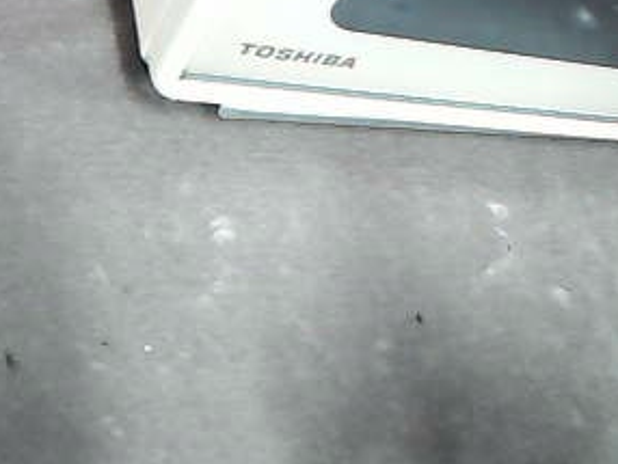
sensor-to-spot at x=227, y=214 distance - 35.0 cm
which farther the spot at x=616, y=264 or the spot at x=424, y=350 - The spot at x=616, y=264
viewer distance to the spot at x=148, y=430 - 30.4 cm
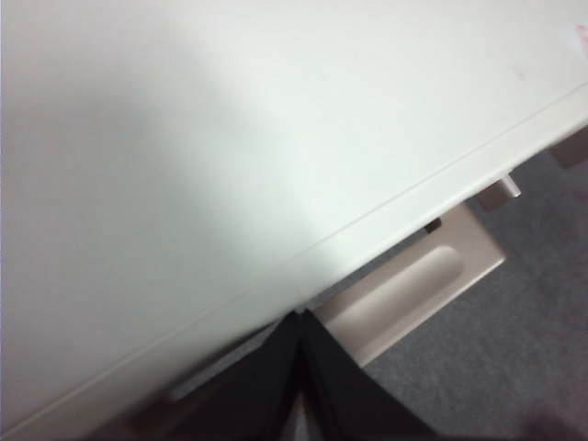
sensor-to-spot at x=123, y=191 distance - 11.1 cm
which farther the spot at x=68, y=167 or the spot at x=444, y=217 - The spot at x=444, y=217
viewer distance to the spot at x=319, y=65 - 13.0 cm
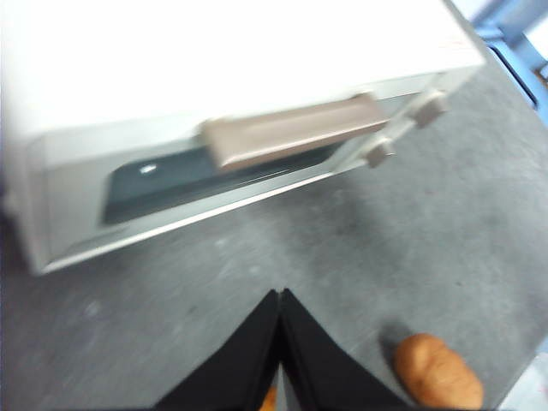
sensor-to-spot at x=268, y=373 distance - 9.5 cm
which farther the spot at x=107, y=319 or the spot at x=360, y=46 - The spot at x=107, y=319
viewer distance to the spot at x=486, y=275 - 54.4 cm
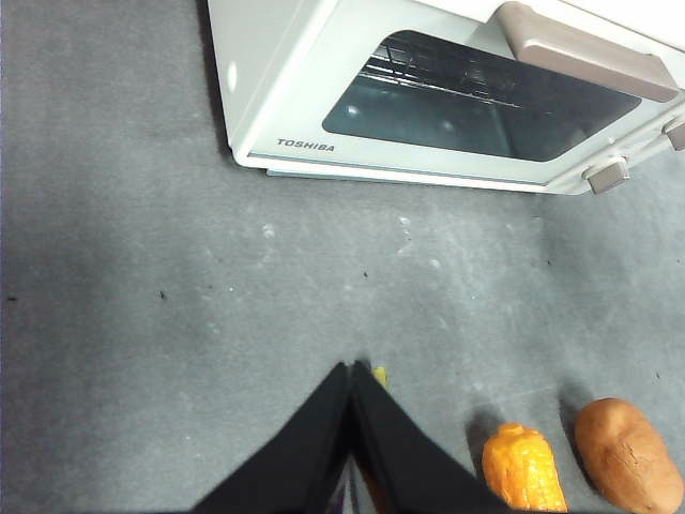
sensor-to-spot at x=260, y=302 distance - 31.9 cm
which farther the spot at x=255, y=374 or the spot at x=543, y=214 - The spot at x=543, y=214
viewer distance to the spot at x=634, y=73 - 26.1 cm
